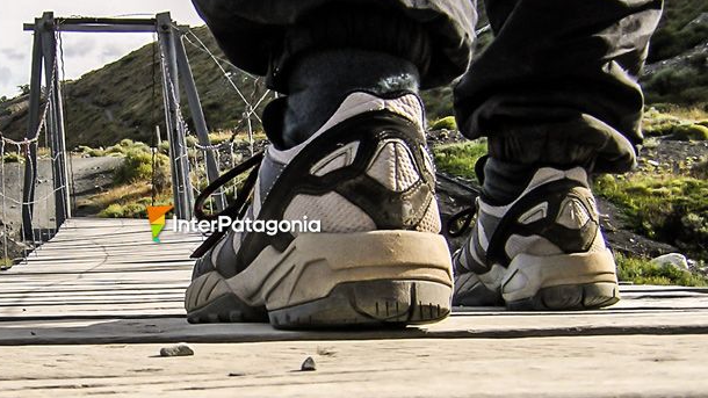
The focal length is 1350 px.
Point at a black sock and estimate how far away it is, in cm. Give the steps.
Position in the image: (338, 84)
Opposite edges: (286, 107), (403, 59)
Apparent size = sqrt((403 - 286)^2 + (107 - 59)^2) = 126 px
Real size: about 6.6 cm
Depth = focal length * real size / apparent size = 1350 * 6.6 / 126 = 70.7 cm
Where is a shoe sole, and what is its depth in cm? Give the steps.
Position in the image: (334, 282)
Opposite edges: (186, 298), (450, 270)
Apparent size = sqrt((450 - 186)^2 + (298 - 270)^2) = 265 px
Real size: about 13.3 cm
Depth = focal length * real size / apparent size = 1350 * 13.3 / 265 = 67.8 cm
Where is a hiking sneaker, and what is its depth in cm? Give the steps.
Position in the image: (351, 234)
Opposite edges: (190, 320), (432, 163)
Apparent size = sqrt((432 - 190)^2 + (320 - 163)^2) = 288 px
Real size: about 14.6 cm
Depth = focal length * real size / apparent size = 1350 * 14.6 / 288 = 68.4 cm
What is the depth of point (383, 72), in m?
0.703
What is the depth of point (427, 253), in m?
0.675
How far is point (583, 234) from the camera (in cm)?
83.9
